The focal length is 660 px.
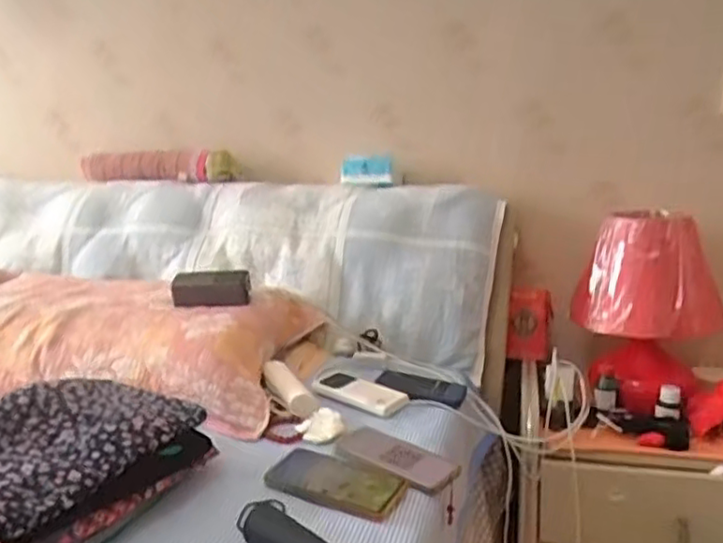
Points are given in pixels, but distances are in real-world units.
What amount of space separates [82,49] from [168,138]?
29.1 centimetres

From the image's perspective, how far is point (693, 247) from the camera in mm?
1185

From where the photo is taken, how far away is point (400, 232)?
1.282m

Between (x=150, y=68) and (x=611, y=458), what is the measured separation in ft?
4.441

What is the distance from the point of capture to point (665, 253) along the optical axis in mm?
1153

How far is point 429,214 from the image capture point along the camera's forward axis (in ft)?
4.238

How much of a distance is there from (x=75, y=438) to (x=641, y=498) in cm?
86.1

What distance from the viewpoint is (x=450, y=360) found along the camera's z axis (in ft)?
3.960

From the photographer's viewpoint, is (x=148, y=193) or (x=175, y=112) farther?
(x=175, y=112)

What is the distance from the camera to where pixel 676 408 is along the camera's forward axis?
1.149m

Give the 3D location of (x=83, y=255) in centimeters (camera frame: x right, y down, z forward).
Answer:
(-59.2, -3.5, 140.5)

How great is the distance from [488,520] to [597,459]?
0.677 feet

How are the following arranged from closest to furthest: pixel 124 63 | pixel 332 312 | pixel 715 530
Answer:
1. pixel 715 530
2. pixel 332 312
3. pixel 124 63

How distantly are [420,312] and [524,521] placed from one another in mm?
404

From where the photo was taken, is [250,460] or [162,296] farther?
[162,296]

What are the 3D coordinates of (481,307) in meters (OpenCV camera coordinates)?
(0.232, 0.070, 1.273)

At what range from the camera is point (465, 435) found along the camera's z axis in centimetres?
99.1

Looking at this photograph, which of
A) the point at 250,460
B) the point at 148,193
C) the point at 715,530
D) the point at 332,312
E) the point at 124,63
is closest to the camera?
the point at 250,460

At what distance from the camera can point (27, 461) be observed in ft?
2.215

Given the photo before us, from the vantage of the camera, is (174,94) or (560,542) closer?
(560,542)

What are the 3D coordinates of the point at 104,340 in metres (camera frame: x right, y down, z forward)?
(-0.397, 0.106, 1.019)

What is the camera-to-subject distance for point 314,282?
1269 millimetres

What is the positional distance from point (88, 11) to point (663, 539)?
1.632 m
